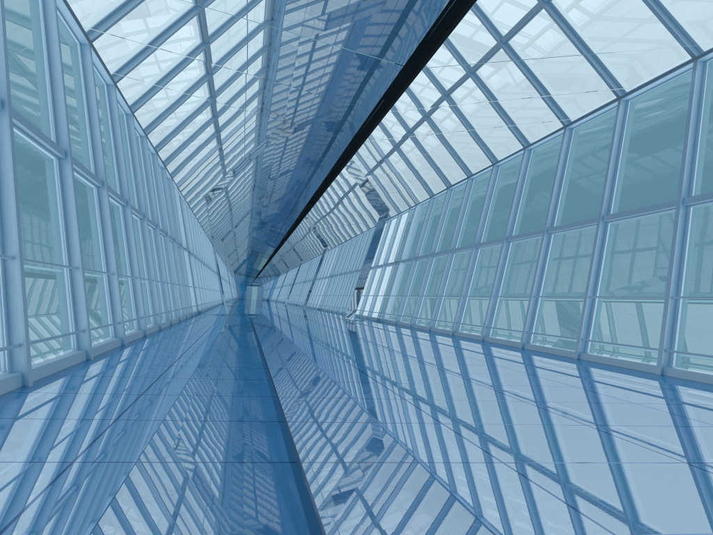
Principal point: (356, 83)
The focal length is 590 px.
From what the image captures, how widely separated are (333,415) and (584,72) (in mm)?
6636

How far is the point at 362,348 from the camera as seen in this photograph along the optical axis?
9464 mm

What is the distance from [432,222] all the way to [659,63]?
1190 inches

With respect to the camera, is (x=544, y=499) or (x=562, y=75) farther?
(x=562, y=75)

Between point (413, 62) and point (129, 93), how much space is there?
6738 millimetres

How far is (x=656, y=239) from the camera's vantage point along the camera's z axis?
38912mm

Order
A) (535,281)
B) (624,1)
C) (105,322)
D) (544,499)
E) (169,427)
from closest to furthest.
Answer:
(544,499), (169,427), (624,1), (535,281), (105,322)

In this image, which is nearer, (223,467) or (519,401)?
(223,467)

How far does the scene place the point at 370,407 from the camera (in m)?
4.26

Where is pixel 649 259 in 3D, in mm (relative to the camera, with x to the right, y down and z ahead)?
(18843, 11307, 37939)

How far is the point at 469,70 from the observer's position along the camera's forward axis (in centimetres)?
797

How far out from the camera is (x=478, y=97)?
9416mm

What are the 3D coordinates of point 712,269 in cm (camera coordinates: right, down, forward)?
(2396, 1252, 3966)

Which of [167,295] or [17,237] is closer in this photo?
[17,237]

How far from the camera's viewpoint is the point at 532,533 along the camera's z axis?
2027 millimetres

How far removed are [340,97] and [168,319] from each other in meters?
8.22

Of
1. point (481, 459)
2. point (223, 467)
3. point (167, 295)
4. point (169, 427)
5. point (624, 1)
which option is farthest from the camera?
point (167, 295)

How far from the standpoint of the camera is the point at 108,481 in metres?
2.38

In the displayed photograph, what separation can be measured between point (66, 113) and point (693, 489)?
696 cm

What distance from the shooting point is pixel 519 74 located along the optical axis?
8.49 meters

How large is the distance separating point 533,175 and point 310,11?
111 feet

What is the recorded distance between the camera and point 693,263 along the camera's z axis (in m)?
39.3

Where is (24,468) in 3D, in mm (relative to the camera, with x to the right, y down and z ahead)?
(-1405, 1628, 2496)
